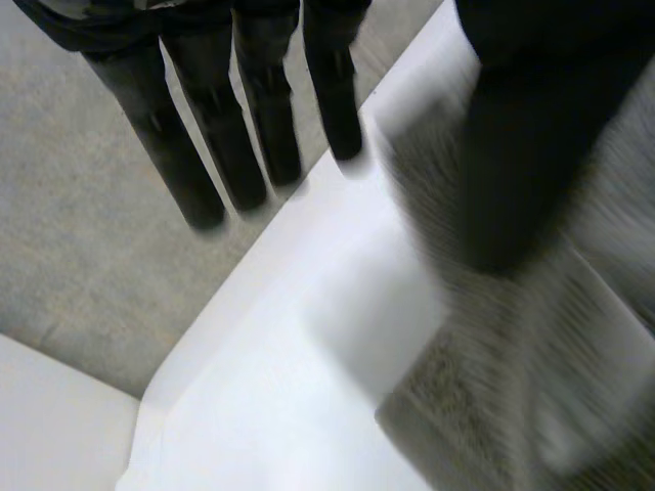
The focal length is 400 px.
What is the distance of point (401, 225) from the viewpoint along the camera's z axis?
0.849 feet

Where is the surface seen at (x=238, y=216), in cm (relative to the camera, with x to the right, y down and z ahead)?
(-12.2, -4.4, 54.6)

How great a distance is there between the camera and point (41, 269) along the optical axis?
1.571ft

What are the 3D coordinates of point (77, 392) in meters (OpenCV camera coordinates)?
(-0.295, 0.169, 0.468)

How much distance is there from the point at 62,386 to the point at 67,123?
11.98 inches

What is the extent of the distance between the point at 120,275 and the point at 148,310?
59 mm

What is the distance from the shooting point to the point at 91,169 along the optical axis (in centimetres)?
47.5

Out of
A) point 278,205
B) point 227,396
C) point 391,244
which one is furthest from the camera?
point 278,205

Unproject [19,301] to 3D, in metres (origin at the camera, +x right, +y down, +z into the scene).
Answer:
(-0.371, 0.063, 0.478)

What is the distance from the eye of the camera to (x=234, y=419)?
273mm

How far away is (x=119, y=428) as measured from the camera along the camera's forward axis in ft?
1.478

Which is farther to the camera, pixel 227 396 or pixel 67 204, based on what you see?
pixel 67 204

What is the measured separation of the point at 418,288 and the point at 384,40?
18.62 inches

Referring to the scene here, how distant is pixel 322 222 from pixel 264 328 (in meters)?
0.113

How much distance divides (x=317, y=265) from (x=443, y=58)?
0.838 feet

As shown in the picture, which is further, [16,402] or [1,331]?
[1,331]

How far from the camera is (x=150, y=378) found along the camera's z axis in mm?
546

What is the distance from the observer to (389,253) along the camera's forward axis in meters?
0.250

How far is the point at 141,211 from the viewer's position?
503mm

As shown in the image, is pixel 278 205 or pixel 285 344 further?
pixel 278 205

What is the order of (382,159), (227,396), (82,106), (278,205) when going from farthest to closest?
1. (278,205)
2. (82,106)
3. (382,159)
4. (227,396)

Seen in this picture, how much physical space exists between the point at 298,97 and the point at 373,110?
108mm

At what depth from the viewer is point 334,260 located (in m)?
0.307
